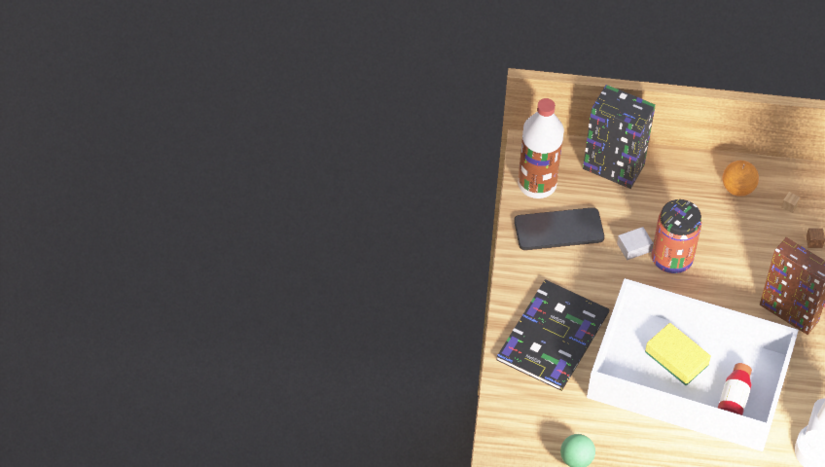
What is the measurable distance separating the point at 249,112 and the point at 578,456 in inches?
73.78

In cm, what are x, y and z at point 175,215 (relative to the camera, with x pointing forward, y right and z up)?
(498.1, -53.7, 4.1)

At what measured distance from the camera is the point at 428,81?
17.147ft

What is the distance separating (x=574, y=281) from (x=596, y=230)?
0.113 m

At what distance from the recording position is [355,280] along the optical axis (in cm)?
489.0

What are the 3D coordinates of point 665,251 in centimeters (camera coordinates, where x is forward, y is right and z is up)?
(374.0, 43.2, -3.1)

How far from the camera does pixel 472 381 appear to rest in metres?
4.744

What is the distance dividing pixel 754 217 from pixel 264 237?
1435 mm

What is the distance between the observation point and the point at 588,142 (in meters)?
3.851

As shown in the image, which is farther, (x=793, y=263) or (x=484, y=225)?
(x=484, y=225)

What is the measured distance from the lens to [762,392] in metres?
3.653

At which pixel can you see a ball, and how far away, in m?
(578, 450), 3.522 m

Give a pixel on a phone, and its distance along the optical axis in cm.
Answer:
(558, 229), 383.0 cm

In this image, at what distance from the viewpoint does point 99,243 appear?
493.1 cm

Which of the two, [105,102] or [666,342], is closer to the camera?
[666,342]

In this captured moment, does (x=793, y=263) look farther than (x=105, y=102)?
No

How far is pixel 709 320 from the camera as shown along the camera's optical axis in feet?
12.113

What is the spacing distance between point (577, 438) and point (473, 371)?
1235 mm

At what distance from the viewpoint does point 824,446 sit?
3510mm
